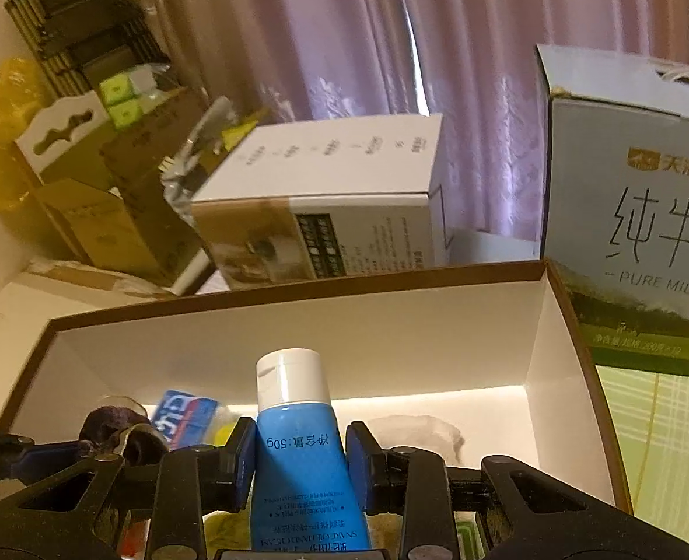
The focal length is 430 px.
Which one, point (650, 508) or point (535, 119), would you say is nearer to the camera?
point (650, 508)

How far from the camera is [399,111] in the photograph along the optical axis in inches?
48.94

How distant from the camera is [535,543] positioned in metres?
0.06

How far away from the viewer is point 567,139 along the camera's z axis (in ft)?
0.64

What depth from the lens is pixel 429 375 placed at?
0.944 feet

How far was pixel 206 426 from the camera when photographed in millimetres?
282

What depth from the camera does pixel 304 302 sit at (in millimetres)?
249

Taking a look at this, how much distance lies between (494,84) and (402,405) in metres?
1.07

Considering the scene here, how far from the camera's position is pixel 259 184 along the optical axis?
0.31 metres

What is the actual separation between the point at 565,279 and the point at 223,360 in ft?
0.77

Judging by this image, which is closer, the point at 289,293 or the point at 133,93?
the point at 289,293

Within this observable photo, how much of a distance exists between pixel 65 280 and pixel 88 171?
34.5 cm

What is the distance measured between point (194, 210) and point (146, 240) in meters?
0.72

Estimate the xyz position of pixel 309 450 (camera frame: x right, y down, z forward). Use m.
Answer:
(-0.010, 0.051, 0.124)

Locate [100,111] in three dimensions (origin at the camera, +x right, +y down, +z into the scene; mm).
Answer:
(-743, -552, 1144)

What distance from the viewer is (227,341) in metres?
0.28

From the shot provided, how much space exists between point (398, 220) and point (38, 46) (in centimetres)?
151.9

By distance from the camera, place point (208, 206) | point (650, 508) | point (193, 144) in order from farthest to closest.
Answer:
point (193, 144) > point (208, 206) > point (650, 508)

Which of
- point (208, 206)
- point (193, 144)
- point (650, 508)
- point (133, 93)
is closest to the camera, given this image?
point (650, 508)

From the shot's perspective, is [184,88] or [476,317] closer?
[476,317]

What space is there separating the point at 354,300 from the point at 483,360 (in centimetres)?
9.9

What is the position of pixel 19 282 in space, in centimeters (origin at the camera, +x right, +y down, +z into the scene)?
(-110.4, -2.3, 119.4)

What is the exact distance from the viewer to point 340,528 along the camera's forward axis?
110 mm
